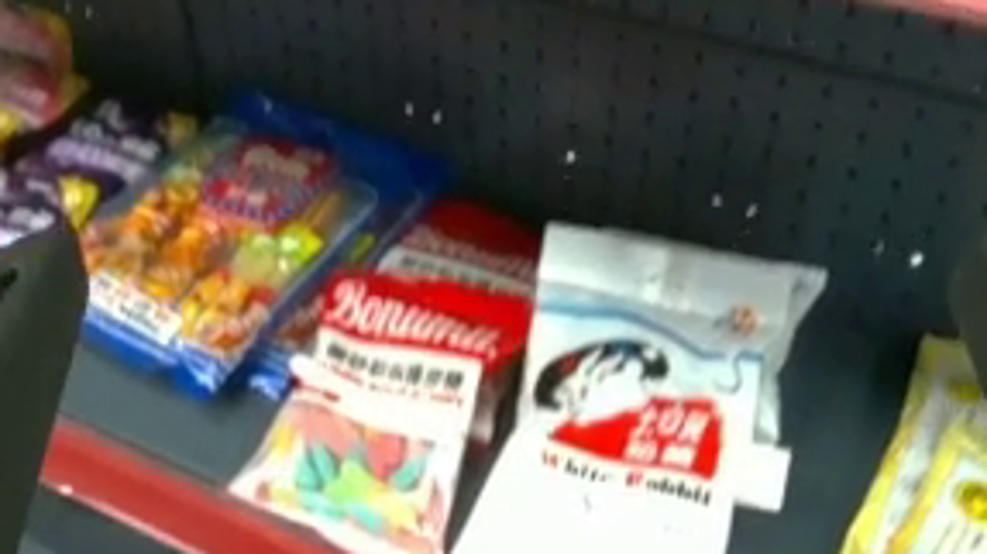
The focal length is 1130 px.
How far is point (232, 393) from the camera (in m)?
0.665
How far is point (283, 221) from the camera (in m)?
0.729
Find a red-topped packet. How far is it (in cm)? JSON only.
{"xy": [400, 387], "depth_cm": 62.5}
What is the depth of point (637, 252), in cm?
65.4
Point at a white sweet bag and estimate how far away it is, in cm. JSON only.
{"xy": [655, 428], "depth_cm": 59.1}
